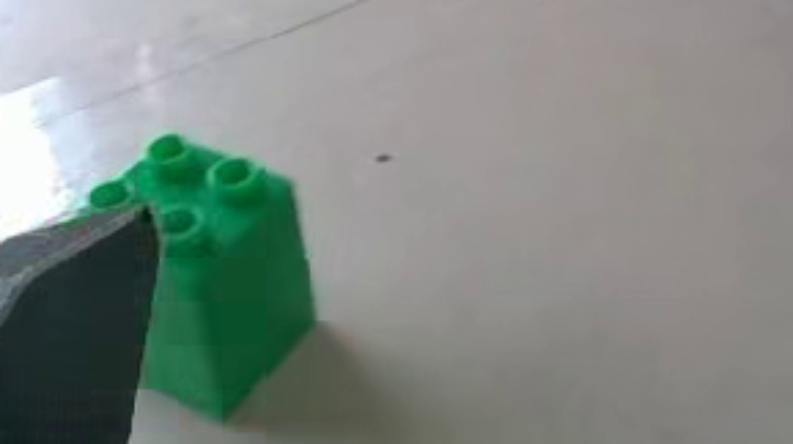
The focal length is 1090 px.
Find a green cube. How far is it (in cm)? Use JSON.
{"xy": [204, 275], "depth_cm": 18.2}
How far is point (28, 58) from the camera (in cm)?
30.2
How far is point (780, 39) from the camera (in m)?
0.292
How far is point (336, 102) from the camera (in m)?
0.278
